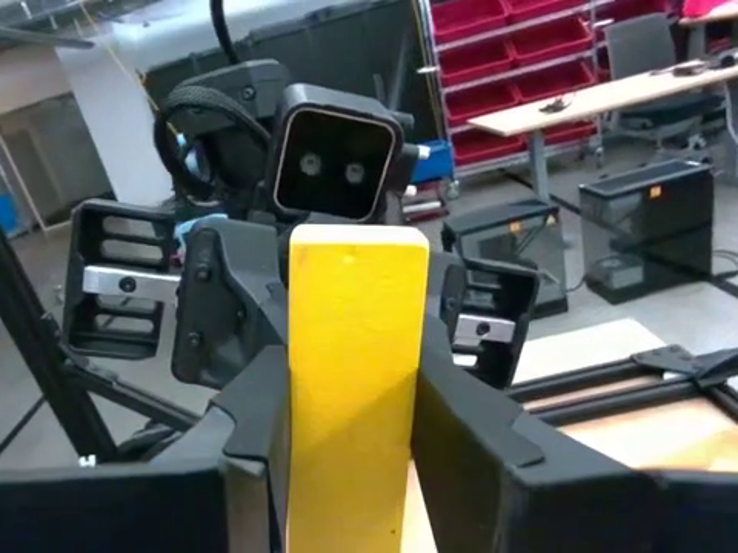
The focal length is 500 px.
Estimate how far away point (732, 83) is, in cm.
284.5
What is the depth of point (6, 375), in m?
3.274
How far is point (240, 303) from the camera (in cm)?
15.1
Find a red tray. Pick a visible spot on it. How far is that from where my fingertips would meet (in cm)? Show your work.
Where the fingertips would meet: at (357, 363), depth ≈ 10.9 cm
Red tray: at (558, 39), depth ≈ 379.1 cm
Forward = object depth - fingertip depth = 379.1 - 10.9 = 368.2 cm
Right of the fingertips ≈ 191.0 cm
Down from the fingertips ≈ -186.5 cm
Total distance = √(forward² + right² + down²) = √(368.2² + 191.0² + (-186.5)²) = 454.8 cm
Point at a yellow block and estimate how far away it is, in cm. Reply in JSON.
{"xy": [357, 263], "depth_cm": 8.3}
